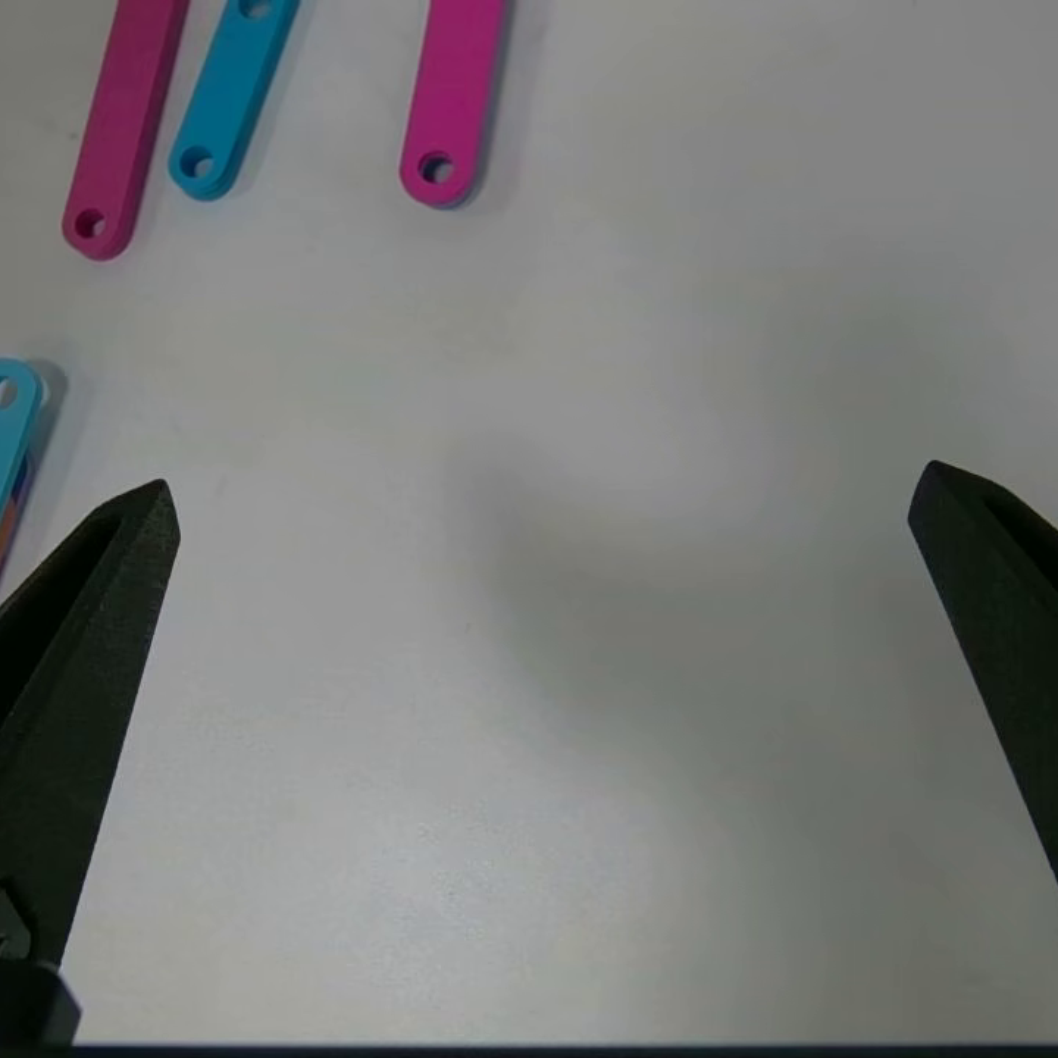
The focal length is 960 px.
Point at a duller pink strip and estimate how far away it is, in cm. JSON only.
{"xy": [454, 90], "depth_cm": 25.4}
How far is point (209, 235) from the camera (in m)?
0.273
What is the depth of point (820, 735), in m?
0.229
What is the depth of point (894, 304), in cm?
24.2
